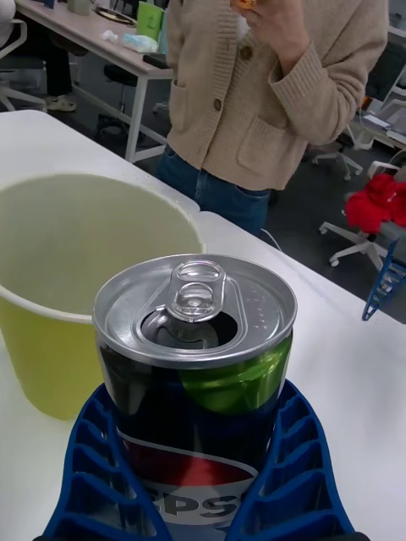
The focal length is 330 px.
does the point at column 24, row 259 sit closer to the lens than the point at column 12, row 335 does
(Y/N) N.
Farther one, the point at column 267, row 135 or the point at column 40, row 359? Given the point at column 267, row 135 and the point at column 40, row 359, the farther one from the lens is the point at column 267, row 135.
Between the point at column 362, row 191 and the point at column 183, row 72, what's closest to the camera? The nearer to the camera, of the point at column 362, row 191 and the point at column 183, row 72, is the point at column 183, row 72.
How far into the scene is the point at column 30, row 379, counting from the camera? From the viewpoint of this photo, the point at column 30, row 379 is 13.0 in away.
